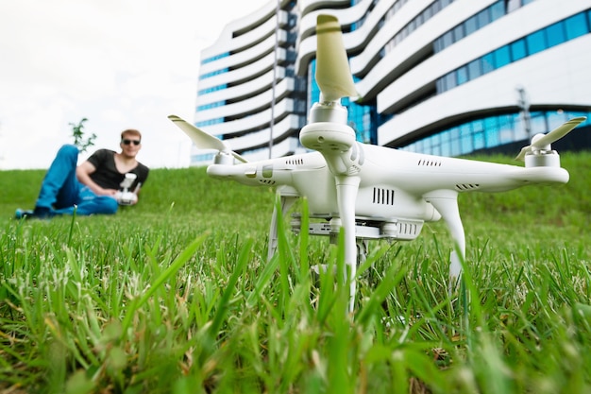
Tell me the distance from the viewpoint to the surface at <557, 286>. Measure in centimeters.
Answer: About 53.1 centimeters.
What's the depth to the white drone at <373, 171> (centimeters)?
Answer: About 53.7 centimeters.
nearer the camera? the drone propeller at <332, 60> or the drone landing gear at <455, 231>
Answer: The drone propeller.
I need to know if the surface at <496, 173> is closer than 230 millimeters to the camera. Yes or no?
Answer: No.
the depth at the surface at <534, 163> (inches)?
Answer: About 21.8 inches.
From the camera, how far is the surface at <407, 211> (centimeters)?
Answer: About 58.4 centimeters.
